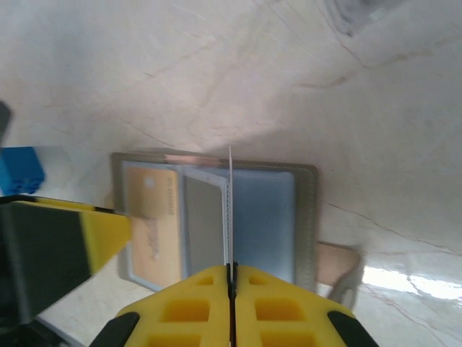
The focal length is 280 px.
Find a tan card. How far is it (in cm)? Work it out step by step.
Position in the image: (153, 199)
Opposite edges: (151, 168), (156, 284)
Apparent size = sqrt((156 - 151)^2 + (284 - 168)^2) = 116 px
Real size: about 8.4 cm
Distance from the camera = focal length * real size / apparent size = 280 * 8.4 / 116 = 20.3 cm
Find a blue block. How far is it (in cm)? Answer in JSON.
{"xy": [22, 171], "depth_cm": 28.0}
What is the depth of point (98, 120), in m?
0.234
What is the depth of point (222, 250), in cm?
16.7
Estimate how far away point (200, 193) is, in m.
0.174
